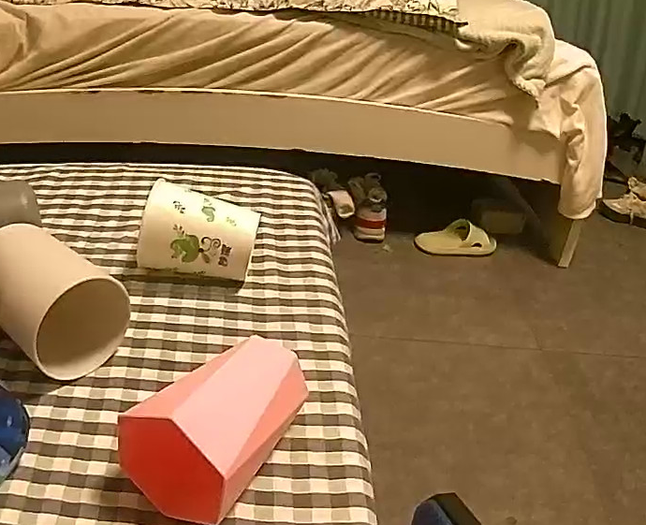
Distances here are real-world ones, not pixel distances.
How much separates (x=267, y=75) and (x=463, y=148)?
0.496 m

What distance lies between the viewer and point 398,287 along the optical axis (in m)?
1.361

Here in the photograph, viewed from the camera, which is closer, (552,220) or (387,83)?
(387,83)

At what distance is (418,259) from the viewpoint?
1.485 m

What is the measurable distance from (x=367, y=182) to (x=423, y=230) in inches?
8.40

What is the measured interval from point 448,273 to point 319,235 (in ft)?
3.281

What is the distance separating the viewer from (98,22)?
1.159 m

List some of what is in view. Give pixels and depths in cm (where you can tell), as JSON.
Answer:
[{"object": "pink faceted cup", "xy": [217, 428], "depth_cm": 24.0}, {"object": "white cup", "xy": [63, 306]}]

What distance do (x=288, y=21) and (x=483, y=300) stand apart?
78.0 centimetres

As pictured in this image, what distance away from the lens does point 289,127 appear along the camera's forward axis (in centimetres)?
130.7

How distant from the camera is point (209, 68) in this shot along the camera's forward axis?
1236mm

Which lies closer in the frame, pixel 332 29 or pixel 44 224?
pixel 44 224

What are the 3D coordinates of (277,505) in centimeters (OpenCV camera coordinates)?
(-1.9, 12.2, 27.3)

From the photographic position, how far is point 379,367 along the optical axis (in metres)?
1.120

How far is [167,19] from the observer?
1.176 metres

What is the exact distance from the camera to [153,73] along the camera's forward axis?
1.221 meters

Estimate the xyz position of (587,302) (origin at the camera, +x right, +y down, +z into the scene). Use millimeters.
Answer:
(729, 87, 1457)

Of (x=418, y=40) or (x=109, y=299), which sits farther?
(x=418, y=40)
